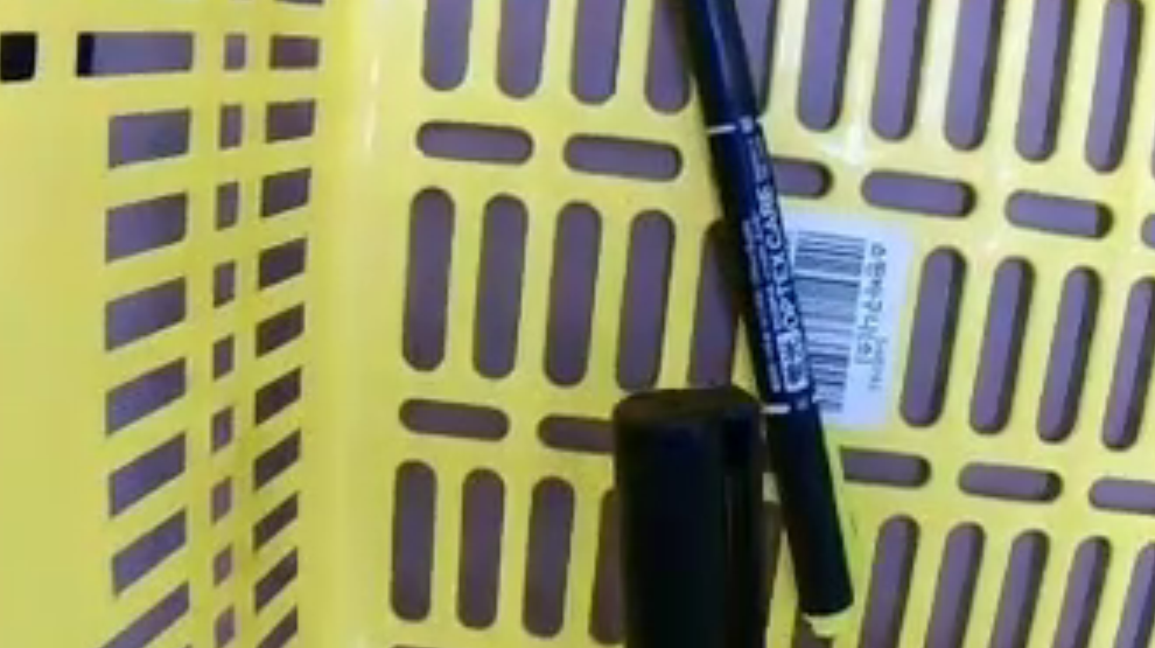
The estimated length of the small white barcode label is 4 cm.
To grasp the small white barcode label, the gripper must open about 2 cm.
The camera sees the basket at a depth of 15 cm.
